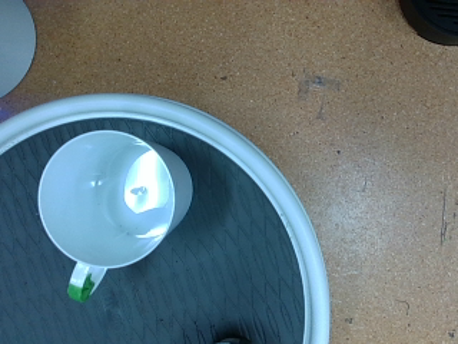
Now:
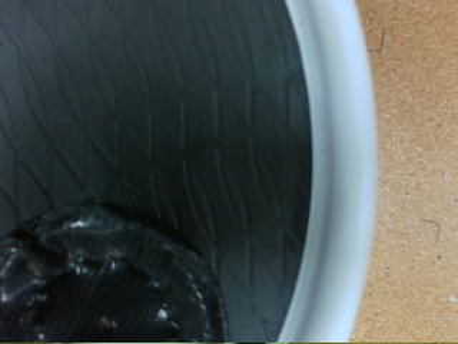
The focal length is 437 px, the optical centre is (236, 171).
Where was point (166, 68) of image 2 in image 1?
[243, 270]
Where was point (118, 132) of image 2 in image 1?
[223, 298]
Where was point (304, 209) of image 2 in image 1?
[302, 330]
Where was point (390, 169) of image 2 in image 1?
[374, 267]
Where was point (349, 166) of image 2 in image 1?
[318, 316]
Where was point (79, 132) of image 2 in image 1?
[208, 298]
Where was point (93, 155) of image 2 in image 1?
[214, 307]
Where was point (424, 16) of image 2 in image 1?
[392, 168]
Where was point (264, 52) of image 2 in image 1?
[282, 263]
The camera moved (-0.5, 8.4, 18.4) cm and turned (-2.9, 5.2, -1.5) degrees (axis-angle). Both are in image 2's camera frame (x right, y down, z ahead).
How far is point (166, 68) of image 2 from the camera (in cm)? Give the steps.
Same point in image 1: (243, 270)
Lens distortion: small
Without the rotation = (243, 270) rotated by (2.9, -5.2, 1.5) degrees = (201, 247)
Parallax in y = 247 - 68 = 179 px
Pixels from centre = 247 - 171 = 76 px
Depth = (focal length * move down - pixels from centre * move ahead) / parallax = (437 * 8.4 - 76 * 18.4) / 179 = (3670.8 - 1398.4) / 179 = 2272.4 / 179 = 12.7 cm
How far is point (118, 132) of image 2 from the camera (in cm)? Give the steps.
Same point in image 1: (223, 298)
Lens distortion: small
Without the rotation = (223, 298) rotated by (2.9, -5.2, 1.5) degrees = (180, 274)
Parallax in y = 274 - 132 = 142 px
Pixels from centre = 274 - 171 = 103 px
Depth = (focal length * move down - pixels from centre * move ahead) / parallax = (437 * 8.4 - 103 * 18.4) / 142 = (3670.8 - 1895.2) / 142 = 1775.6 / 142 = 12.5 cm
